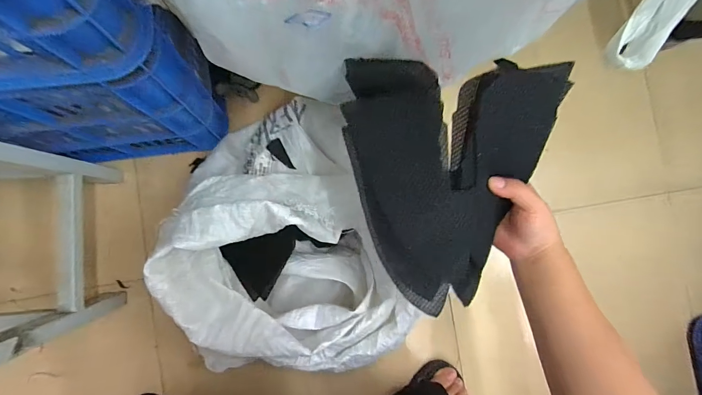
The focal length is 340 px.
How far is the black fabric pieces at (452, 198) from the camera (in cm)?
36.4
